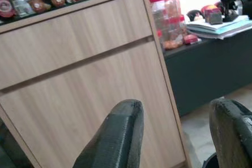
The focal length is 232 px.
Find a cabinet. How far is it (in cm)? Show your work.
Pixel: (85, 84)
Endpoints: (5, 124), (169, 77)
Span in the image = sqrt((169 - 5)^2 + (124 - 77)^2) = 171 px
Physical span ≈ 60.9 cm
Depth = focal length * physical span / span in the image = 232 * 60.9 / 171 = 82.6 cm
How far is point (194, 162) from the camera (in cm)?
123.1
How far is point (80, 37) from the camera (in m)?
0.78
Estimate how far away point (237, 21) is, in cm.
115.4
